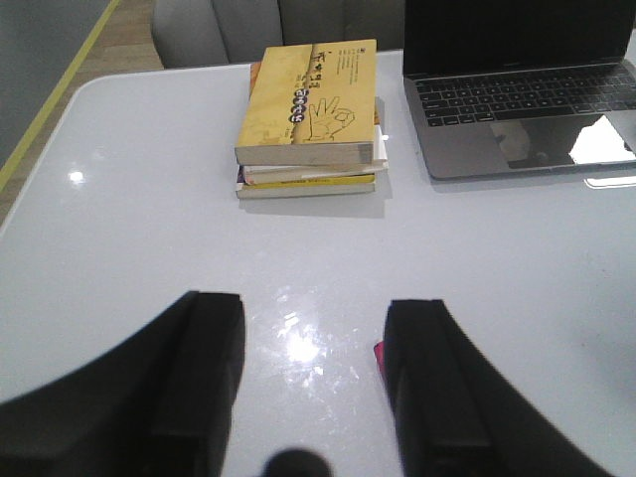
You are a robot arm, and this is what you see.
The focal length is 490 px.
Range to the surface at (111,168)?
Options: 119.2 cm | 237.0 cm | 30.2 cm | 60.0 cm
60.0 cm
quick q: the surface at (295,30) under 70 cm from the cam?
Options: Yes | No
No
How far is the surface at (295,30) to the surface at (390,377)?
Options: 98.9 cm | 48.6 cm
98.9 cm
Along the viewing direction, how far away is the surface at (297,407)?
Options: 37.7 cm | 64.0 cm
37.7 cm
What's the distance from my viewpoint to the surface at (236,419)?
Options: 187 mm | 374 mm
374 mm
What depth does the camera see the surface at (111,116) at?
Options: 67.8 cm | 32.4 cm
67.8 cm
